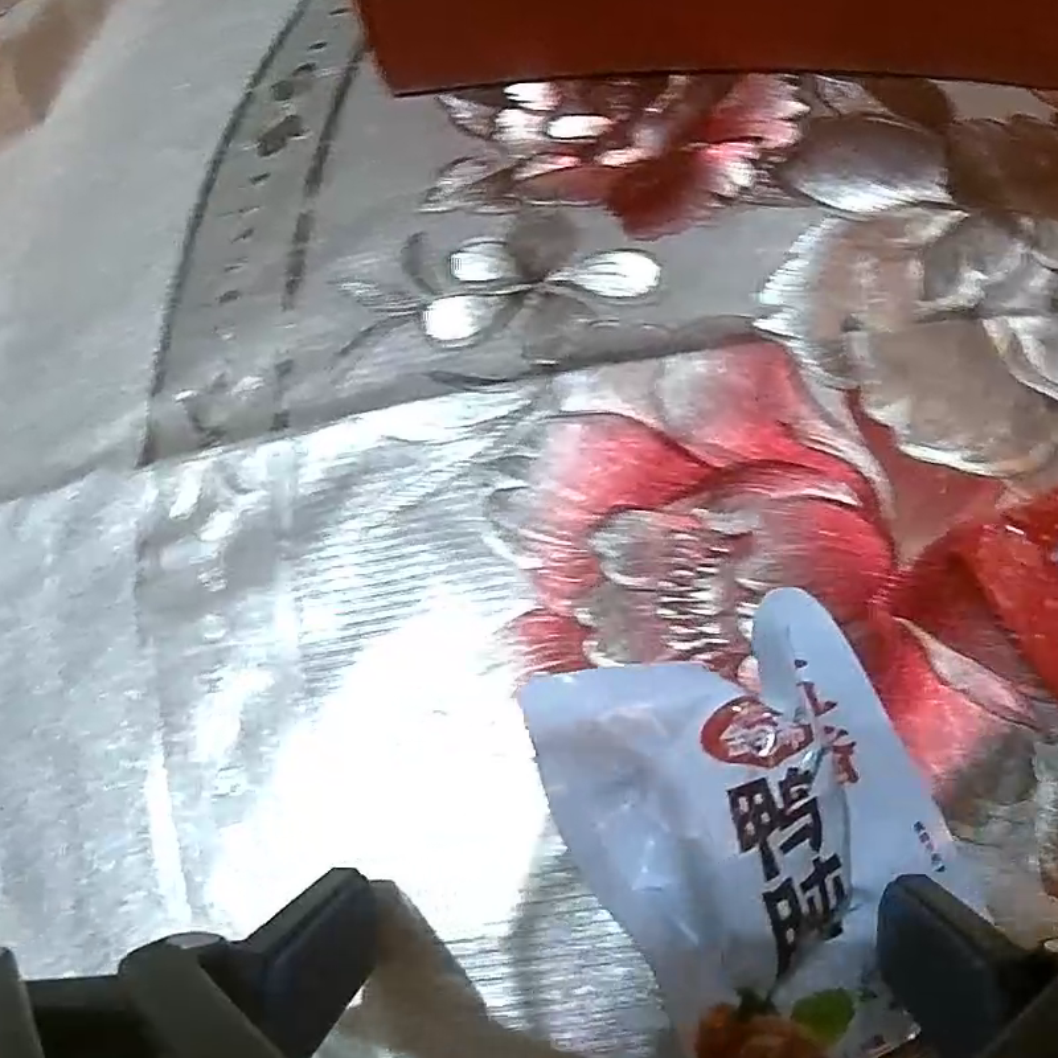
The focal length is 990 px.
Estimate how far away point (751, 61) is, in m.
0.212
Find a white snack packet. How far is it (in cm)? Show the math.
Location: (742, 829)
Opposite edges: (614, 915), (929, 795)
Size in pixels = sqrt((929 - 614)^2 + (915 - 795)^2) = 337 px
Actual size ≈ 5.4 cm
Distance from the camera = focal length * actual size / size in pixels = 990 * 5.4 / 337 = 15.9 cm
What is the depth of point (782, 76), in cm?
21.6
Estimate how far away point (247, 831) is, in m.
0.165
